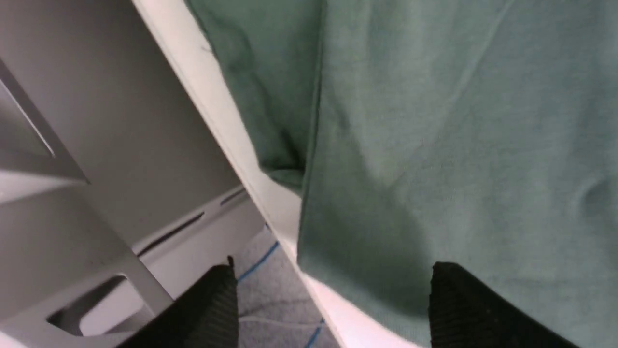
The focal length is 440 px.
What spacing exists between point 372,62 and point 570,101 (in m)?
0.068

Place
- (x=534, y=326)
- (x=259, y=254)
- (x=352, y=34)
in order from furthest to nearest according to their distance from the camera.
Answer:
(x=259, y=254), (x=352, y=34), (x=534, y=326)

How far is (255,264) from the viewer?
3.252ft

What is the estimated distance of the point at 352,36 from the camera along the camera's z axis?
0.137 metres

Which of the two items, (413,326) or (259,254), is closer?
(413,326)

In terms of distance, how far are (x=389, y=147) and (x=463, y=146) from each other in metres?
0.026

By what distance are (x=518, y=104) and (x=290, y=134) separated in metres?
0.078

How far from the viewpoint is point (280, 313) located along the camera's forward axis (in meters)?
1.022

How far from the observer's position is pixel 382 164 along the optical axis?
0.502ft

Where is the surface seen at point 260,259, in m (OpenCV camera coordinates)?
(-0.130, 0.174, 0.988)

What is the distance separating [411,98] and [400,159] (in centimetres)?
2.1

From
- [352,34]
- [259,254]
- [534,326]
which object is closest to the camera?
[534,326]

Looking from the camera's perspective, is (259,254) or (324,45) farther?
(259,254)

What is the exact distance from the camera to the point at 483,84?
14.9 centimetres

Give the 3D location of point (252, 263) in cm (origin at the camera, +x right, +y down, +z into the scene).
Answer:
(-14.9, 18.5, 99.1)

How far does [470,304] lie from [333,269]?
70 mm

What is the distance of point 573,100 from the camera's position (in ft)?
0.481

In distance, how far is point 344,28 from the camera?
0.136 meters

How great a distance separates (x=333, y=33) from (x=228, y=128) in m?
0.046

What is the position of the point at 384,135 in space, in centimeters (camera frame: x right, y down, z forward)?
(2.3, -1.6, 15.0)

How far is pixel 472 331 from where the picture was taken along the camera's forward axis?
8.9cm

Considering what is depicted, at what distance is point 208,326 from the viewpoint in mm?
94

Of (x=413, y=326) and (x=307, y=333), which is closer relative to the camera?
(x=413, y=326)
